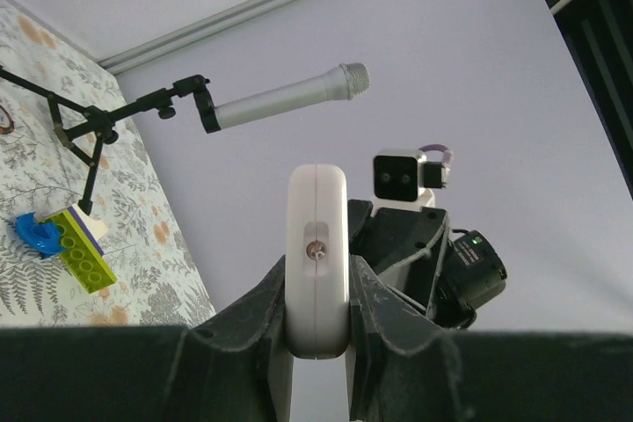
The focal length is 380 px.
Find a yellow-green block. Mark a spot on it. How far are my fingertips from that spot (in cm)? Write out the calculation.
Where the fingertips would meet: pixel (324, 262), depth: about 14.9 cm
Yellow-green block: pixel (83, 259), depth: about 41.3 cm
Ahead = object depth - fingertip depth = 41.3 - 14.9 = 26.4 cm
Right of the fingertips: about -26.9 cm
Down from the fingertips: about 3.1 cm
Straight-line distance = sqrt(ahead^2 + right^2 + down^2) = sqrt(26.4^2 + (-26.9)^2 + 3.1^2) = 37.8 cm
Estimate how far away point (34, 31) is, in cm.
55.3
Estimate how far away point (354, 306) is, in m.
0.098
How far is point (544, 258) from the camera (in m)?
0.842
